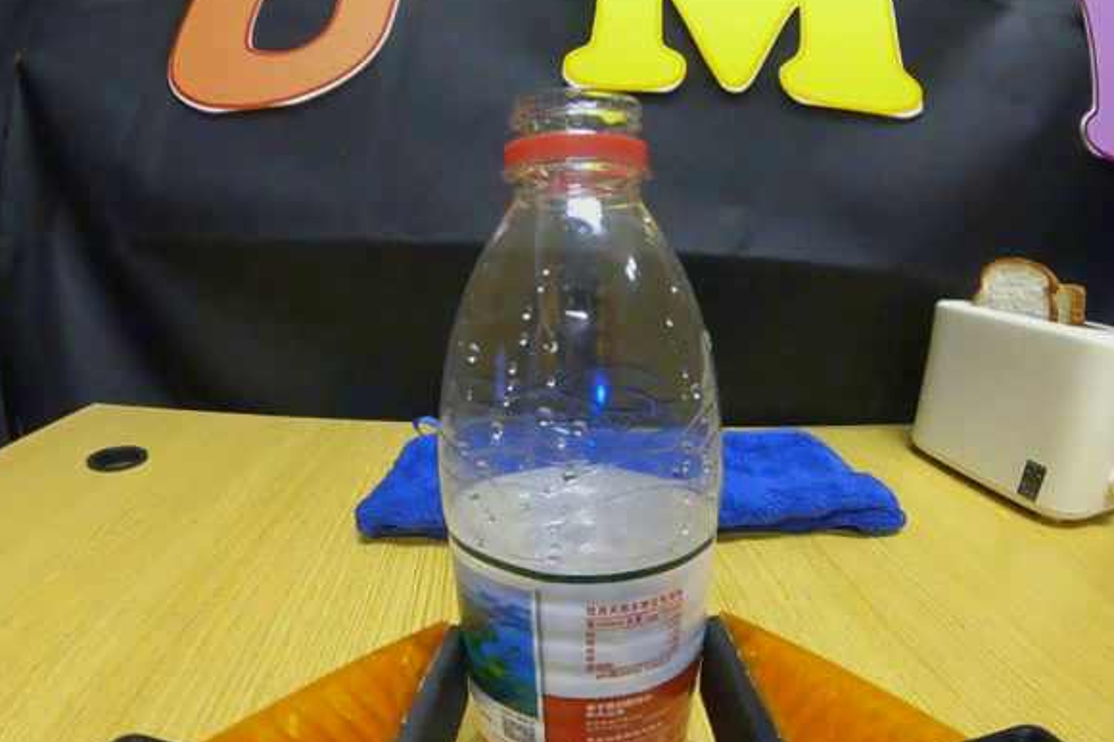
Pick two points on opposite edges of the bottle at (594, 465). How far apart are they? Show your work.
Physical size ≈ 5.4 cm
Endpoints: (440, 465), (719, 465)
Size in pixels = 719 − 440 = 279 px
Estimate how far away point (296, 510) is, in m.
0.335
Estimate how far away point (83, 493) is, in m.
0.303
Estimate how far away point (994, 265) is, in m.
0.426
